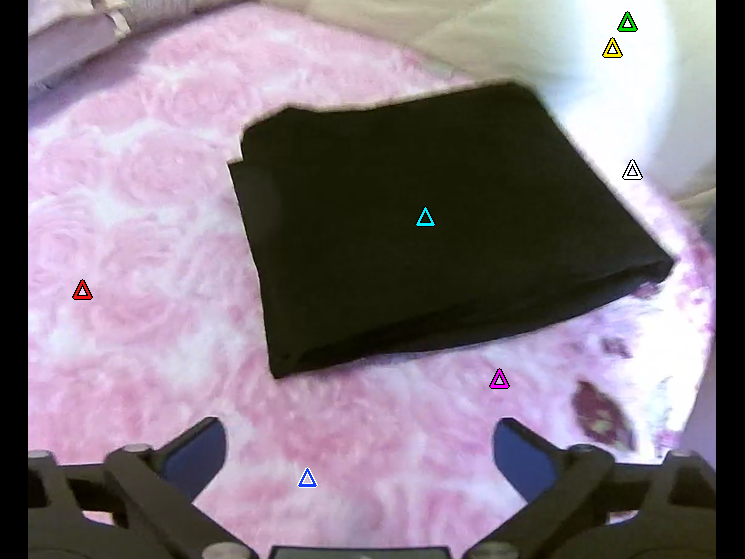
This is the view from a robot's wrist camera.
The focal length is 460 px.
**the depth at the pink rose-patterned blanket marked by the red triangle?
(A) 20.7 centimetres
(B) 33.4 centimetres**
(B)

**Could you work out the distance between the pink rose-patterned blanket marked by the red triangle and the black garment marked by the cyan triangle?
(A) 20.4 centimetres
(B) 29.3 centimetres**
(B)

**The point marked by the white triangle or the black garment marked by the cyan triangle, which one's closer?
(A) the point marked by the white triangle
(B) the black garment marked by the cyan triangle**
(B)

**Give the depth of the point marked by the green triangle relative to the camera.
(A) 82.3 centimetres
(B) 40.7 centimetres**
(B)

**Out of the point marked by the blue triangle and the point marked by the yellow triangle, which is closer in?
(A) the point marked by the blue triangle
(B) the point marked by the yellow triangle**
(A)

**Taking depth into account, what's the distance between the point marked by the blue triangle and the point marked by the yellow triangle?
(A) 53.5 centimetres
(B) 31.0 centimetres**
(A)

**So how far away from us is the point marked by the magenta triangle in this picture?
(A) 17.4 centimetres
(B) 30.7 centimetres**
(B)

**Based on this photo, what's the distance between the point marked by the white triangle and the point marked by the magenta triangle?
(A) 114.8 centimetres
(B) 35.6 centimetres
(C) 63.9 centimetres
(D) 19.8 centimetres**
(B)

